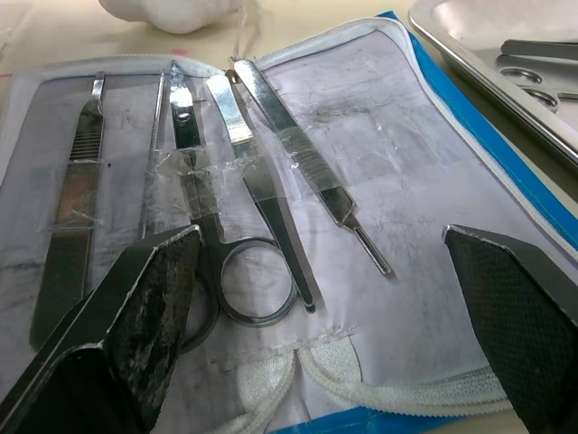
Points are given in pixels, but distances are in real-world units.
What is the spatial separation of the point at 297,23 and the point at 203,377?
7.54 inches

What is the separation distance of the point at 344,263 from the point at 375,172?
0.036 meters

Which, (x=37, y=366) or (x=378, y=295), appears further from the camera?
(x=378, y=295)

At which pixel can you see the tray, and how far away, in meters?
(505, 53), 0.180 meters

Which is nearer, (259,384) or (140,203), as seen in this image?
(259,384)

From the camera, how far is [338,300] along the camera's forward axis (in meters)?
0.094

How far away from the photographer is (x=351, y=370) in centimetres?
8.3

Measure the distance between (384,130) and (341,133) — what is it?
0.015 metres

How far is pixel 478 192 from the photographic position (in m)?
0.110

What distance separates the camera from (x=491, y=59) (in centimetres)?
17.6

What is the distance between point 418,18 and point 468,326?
16.2cm

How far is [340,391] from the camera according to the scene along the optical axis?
7.9cm

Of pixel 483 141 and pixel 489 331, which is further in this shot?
pixel 483 141

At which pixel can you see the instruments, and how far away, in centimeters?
(534, 76), 17.1 centimeters

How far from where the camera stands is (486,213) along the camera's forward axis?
106 millimetres

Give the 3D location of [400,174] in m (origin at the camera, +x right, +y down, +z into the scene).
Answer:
(0.037, -0.013, 0.117)

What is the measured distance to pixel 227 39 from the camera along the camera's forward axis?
187 mm

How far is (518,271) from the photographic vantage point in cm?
6.8

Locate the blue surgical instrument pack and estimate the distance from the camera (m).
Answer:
[470, 144], 0.122 m

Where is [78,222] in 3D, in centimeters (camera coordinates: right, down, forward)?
(-6.3, 0.3, 10.5)
